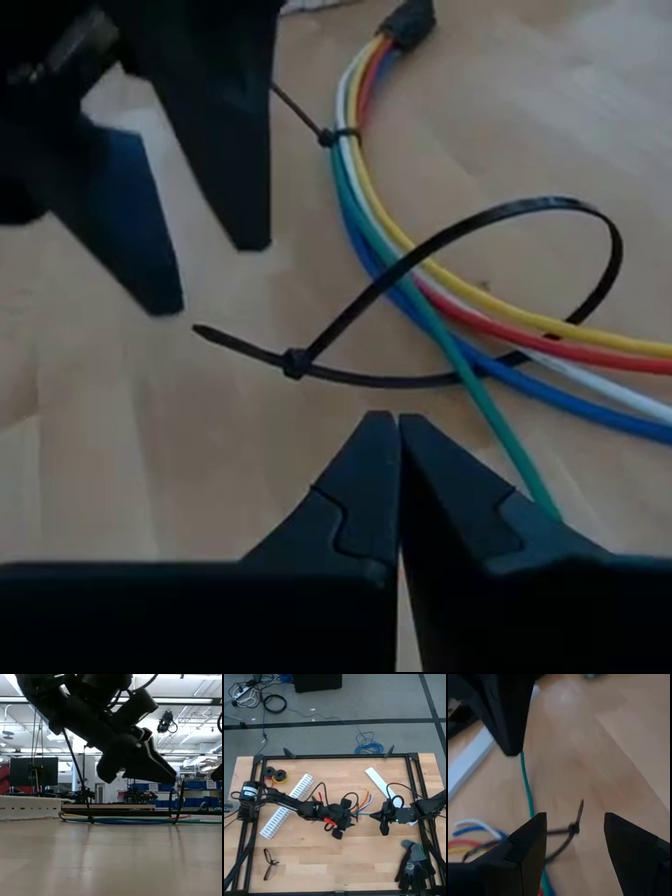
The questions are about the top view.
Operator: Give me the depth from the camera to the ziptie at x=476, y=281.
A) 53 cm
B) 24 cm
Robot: B
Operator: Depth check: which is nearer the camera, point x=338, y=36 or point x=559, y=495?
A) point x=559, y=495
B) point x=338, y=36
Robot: A
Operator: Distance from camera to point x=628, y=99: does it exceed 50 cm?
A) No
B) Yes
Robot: A
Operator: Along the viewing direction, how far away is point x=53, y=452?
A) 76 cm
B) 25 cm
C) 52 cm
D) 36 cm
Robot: B
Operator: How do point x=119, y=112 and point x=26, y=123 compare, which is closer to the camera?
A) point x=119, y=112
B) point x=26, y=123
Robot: B
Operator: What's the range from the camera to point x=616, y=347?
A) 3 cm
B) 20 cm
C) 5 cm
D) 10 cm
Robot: B
